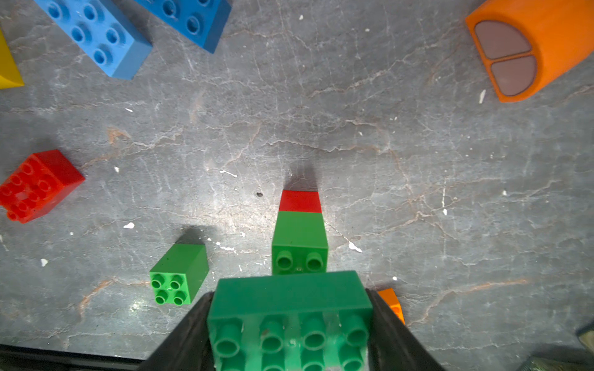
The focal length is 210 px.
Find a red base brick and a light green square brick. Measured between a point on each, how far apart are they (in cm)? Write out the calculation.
Red base brick: at (300, 202), depth ≈ 16.6 cm
Light green square brick: at (300, 238), depth ≈ 12.5 cm
Difference in the image plane ≈ 1.7 cm
Depth difference = 16.6 − 12.5 = 4.1 cm
Distance = √(difference in the image plane² + depth difference²) = √(1.7² + 4.1²) = 4.4 cm
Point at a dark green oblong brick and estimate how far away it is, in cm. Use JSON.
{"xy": [289, 295], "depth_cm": 8.3}
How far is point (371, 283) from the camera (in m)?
0.215
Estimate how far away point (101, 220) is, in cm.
20.4
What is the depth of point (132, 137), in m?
0.176
